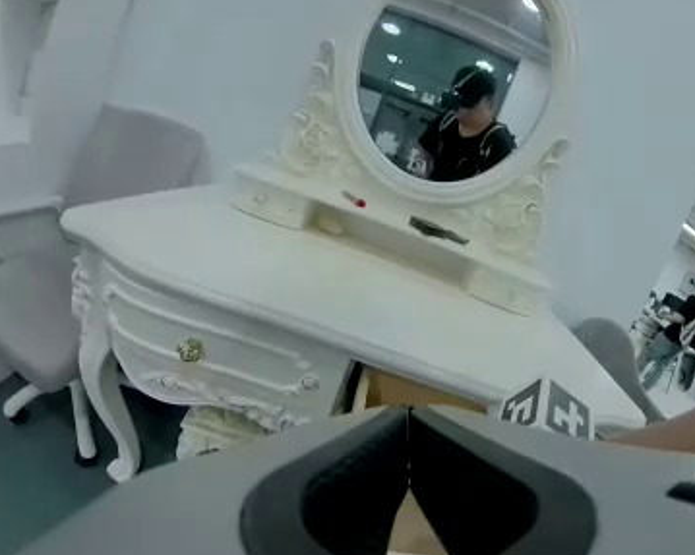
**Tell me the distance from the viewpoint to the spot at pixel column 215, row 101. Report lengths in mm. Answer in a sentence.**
I'd estimate 684 mm.

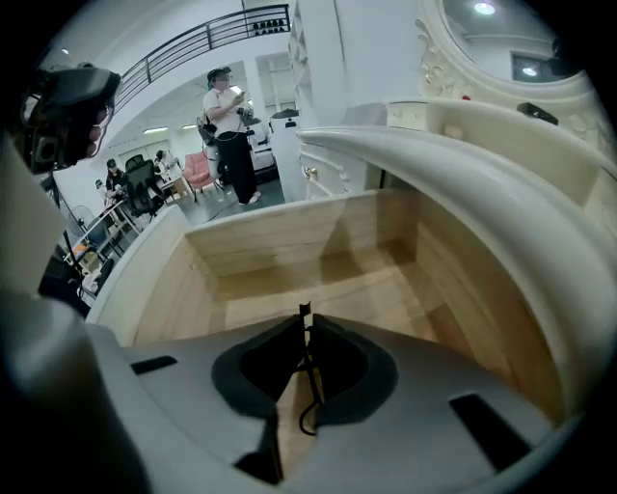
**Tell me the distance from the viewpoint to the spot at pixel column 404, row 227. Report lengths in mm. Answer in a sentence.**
I'd estimate 162 mm.

